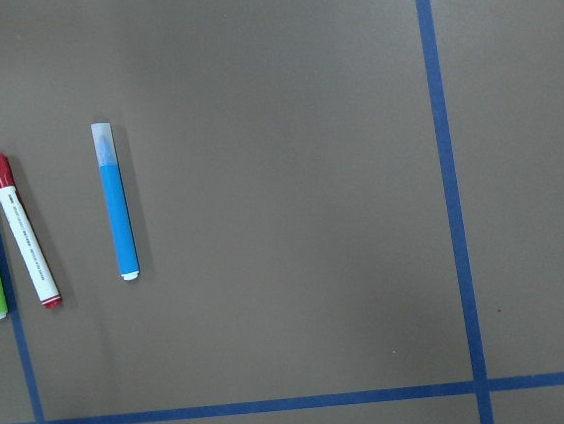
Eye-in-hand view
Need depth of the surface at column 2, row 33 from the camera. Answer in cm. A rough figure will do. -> 41cm
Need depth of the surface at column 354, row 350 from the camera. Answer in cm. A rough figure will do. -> 37cm
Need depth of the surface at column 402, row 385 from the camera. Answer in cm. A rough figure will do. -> 36cm
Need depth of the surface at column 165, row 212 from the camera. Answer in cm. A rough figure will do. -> 39cm
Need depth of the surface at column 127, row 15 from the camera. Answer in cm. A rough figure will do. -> 38cm
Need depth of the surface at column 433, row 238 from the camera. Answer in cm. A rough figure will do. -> 35cm
